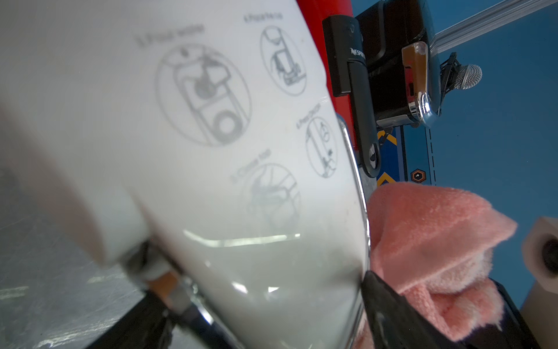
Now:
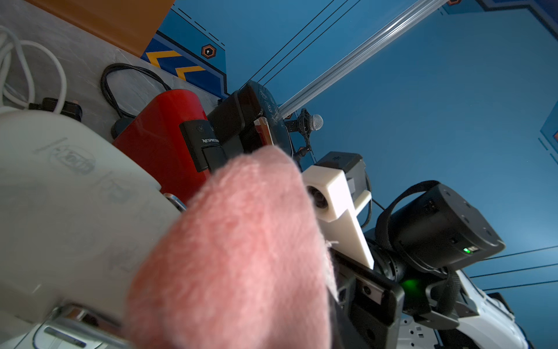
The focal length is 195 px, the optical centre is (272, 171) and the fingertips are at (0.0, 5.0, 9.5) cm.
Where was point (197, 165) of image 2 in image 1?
[336, 85]
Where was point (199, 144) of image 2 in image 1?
[345, 54]
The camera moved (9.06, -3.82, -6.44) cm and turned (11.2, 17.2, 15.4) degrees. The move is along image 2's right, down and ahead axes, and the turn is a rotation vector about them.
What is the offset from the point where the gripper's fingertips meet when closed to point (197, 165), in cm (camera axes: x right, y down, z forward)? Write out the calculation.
Match in image 1: (336, 85)
Lens distortion: small
Corrected for the turn = (336, 85) rotated by (-11.2, -17.2, -15.4) degrees = (256, 124)
Shift in x = 256 − 197 = 59 px
Pixels from centre = 256 − 272 = -16 px
Depth = (focal length × move right − pixels from centre × move ahead) ÷ shift = (195 × 9.06 − (-16) × (-6.44)) ÷ 59 = (1766.7 − 103.04) ÷ 59 = 1663.66 ÷ 59 = 28.2 cm
Right of the camera = (x − centre x) × depth ÷ focal length = (197 − 272) × 28.2 ÷ 195 = -10.8 cm
Down from the camera = (y − centre y) × depth ÷ focal length = (165 − 171) × 28.2 ÷ 195 = -0.9 cm
Offset = (right, down, depth) − fingertips = (-10.8, -0.9, 28.2) − (0.0, 5.0, 9.5) = (-10.8, -5.9, 18.7) cm
Would closing now pinch that exact spot? no
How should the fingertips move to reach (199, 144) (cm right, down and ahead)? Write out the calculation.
Match in image 1: (345, 54)
Lens distortion: small
Corrected for the turn = (345, 54) rotated by (-11.2, -17.2, -15.4) degrees = (256, 99)
Shift in x = 256 − 199 = 57 px
Pixels from centre = 256 − 272 = -16 px
Depth = (focal length × move right − pixels from centre × move ahead) ÷ shift = (195 × 9.06 − (-16) × (-6.44)) ÷ 57 = (1766.7 − 103.04) ÷ 57 = 1663.66 ÷ 57 = 29.2 cm
Right of the camera ≈ -11.0 cm
Down from the camera ≈ -3.8 cm
Offset = (right, down, depth) − fingertips = (-11.0, -3.8, 29.2) − (0.0, 5.0, 9.5) = (-11.0, -8.8, 19.7) cm
Would closing now pinch that exact spot? no
